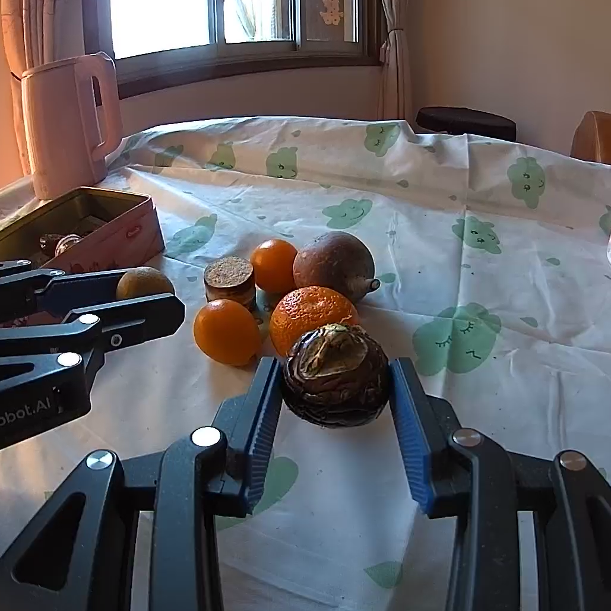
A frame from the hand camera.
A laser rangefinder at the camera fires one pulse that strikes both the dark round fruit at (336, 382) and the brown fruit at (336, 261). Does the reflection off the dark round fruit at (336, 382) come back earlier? yes
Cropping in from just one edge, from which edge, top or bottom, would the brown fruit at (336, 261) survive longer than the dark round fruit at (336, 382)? bottom
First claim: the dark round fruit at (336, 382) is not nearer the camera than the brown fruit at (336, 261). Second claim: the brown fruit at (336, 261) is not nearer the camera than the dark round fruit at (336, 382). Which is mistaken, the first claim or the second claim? the first claim
